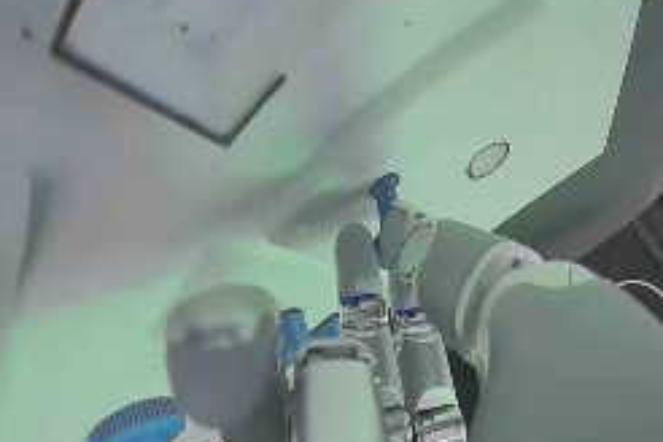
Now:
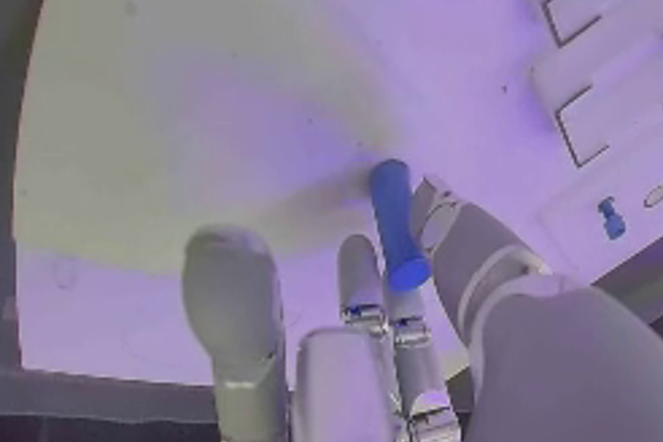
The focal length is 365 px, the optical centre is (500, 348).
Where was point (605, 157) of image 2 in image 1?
[350, 108]
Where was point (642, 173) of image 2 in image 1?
[452, 128]
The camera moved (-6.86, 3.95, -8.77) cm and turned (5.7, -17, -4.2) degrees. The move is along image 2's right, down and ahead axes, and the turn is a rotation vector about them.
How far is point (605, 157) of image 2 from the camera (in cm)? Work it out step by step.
In image 1: (350, 108)
Lens distortion: too large to triangulate
Estimated depth ≈ 19.0 cm
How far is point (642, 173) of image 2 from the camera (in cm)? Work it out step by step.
In image 1: (452, 128)
Lens distortion: too large to triangulate
Estimated depth ≈ 22.0 cm
